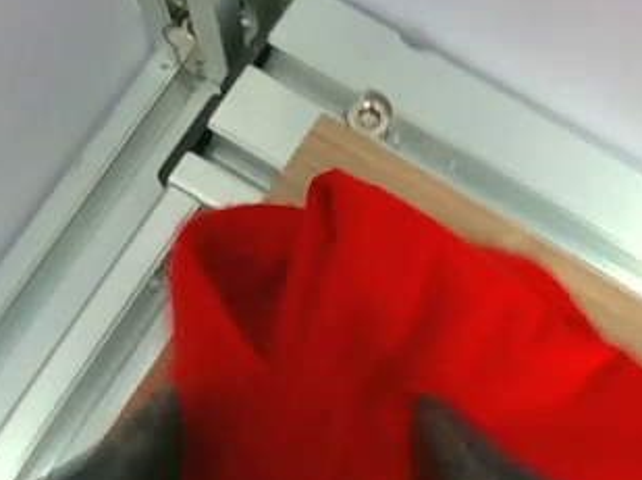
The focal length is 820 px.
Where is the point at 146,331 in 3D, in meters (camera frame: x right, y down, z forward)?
(-0.045, 0.024, 0.211)

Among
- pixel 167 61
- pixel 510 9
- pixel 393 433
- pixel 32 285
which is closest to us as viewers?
pixel 393 433

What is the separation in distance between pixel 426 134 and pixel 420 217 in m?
0.042

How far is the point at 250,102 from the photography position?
0.227 meters

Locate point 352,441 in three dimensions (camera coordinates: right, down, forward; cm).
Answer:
(0.7, 4.2, 16.8)

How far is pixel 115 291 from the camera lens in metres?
0.211

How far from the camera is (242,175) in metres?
0.226

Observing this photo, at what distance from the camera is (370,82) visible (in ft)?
0.746

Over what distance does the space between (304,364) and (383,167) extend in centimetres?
5.7

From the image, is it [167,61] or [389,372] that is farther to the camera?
[167,61]

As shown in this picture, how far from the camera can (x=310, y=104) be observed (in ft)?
0.743

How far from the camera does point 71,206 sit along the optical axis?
0.755 feet

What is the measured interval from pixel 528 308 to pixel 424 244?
0.027 metres

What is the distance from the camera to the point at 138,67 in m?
0.247

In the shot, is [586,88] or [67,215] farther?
[67,215]

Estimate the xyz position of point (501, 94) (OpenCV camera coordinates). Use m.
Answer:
(0.049, -0.039, 0.224)

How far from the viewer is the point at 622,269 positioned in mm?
214

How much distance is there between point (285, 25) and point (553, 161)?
3.23 inches

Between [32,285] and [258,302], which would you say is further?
[32,285]

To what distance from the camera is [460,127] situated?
0.221 metres

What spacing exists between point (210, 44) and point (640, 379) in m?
0.141

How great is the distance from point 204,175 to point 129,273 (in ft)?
0.109

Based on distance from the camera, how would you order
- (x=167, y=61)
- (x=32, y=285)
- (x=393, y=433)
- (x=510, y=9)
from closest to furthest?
(x=393, y=433)
(x=510, y=9)
(x=32, y=285)
(x=167, y=61)
